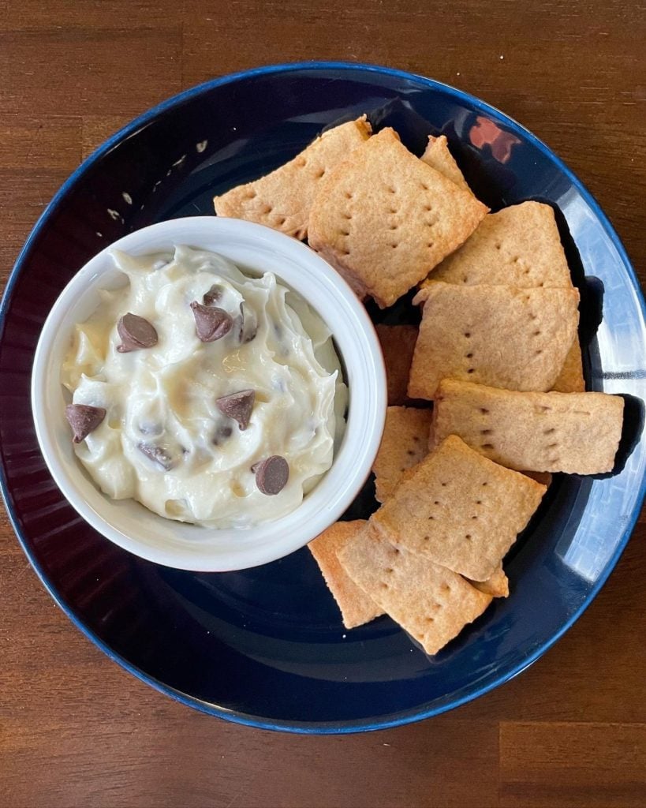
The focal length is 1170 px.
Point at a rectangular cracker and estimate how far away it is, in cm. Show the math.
Position in the image: (533, 426)
Endpoints: (435, 411), (618, 440)
Size in the image = √((618 - 435)² + (440 - 411)²) = 185 px
Real size ≈ 5.2 cm
Distance from the camera = focal length · real size / size in the image = 1170 · 5.2 / 185 = 32.9 cm
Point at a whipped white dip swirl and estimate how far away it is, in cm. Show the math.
Position in the image: (190, 382)
Endpoints: (100, 302), (315, 481)
Size in the image = √((315 - 100)² + (481 - 302)²) = 280 px
Real size ≈ 7.0 cm
Distance from the camera = focal length · real size / size in the image = 1170 · 7.0 / 280 = 29.2 cm
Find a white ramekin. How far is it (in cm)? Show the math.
Position in the image: (194, 536)
Endpoints: (111, 539), (322, 260)
Size in the image = √((322 - 111)² + (539 - 260)²) = 350 px
Real size ≈ 8.9 cm
Distance from the camera = focal length · real size / size in the image = 1170 · 8.9 / 350 = 29.8 cm
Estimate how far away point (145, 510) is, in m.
0.30
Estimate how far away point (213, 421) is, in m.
0.29
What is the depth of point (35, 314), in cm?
33.4
